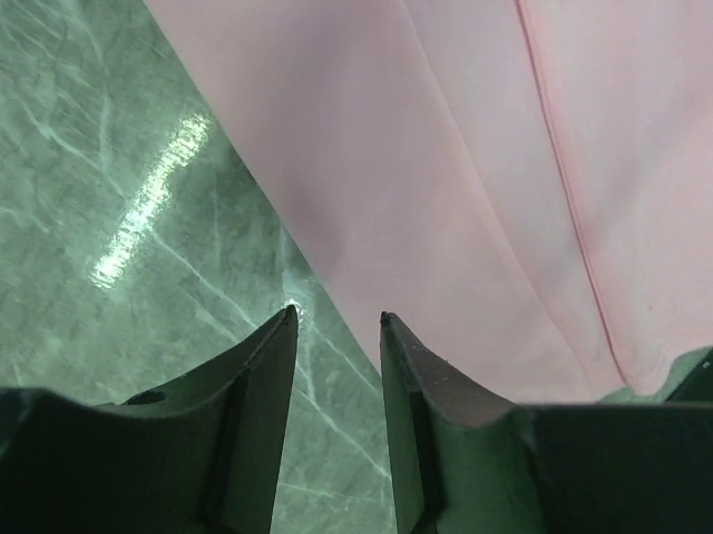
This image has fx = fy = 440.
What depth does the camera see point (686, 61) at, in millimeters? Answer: 215 mm
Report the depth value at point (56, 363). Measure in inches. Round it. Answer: 8 in
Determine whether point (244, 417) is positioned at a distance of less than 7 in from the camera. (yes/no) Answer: Yes
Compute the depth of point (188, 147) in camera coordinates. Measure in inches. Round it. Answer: 7 in
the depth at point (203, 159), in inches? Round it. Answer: 7 in
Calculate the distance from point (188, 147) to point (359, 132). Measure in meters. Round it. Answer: 0.07 m
